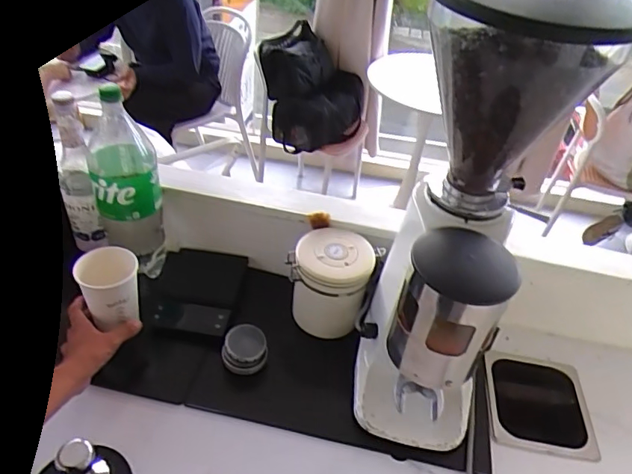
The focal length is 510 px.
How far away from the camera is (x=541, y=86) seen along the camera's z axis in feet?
1.595

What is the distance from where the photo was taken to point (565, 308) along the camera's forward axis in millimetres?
881

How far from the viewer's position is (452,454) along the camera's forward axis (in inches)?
27.84

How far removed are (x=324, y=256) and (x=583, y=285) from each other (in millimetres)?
435

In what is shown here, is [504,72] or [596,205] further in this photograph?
[596,205]

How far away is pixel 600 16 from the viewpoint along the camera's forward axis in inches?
18.62

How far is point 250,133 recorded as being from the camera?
7.634 ft

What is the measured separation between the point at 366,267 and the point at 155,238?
368 mm

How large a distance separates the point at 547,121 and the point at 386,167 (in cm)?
191.8

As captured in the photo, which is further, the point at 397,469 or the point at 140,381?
the point at 140,381

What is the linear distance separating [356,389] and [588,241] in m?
2.055

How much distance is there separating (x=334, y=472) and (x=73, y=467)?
1.078 ft

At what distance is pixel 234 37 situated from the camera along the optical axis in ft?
6.525

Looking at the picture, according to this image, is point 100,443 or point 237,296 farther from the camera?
point 237,296

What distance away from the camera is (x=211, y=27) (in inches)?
80.32

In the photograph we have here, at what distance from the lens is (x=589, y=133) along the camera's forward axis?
210.5cm

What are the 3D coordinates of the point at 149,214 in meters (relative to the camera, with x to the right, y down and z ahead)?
(-0.263, -0.035, 0.801)

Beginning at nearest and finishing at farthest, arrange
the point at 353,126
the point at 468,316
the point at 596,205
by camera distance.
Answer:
the point at 468,316 < the point at 353,126 < the point at 596,205

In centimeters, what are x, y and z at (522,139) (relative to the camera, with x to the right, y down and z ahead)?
(21.9, -10.3, 53.9)

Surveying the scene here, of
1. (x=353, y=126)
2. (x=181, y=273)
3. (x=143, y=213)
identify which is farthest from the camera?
(x=353, y=126)

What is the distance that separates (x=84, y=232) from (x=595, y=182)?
1898 mm

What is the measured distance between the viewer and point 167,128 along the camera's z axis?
1942 millimetres

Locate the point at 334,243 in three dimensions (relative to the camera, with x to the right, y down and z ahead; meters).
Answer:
(0.029, 0.010, 0.801)
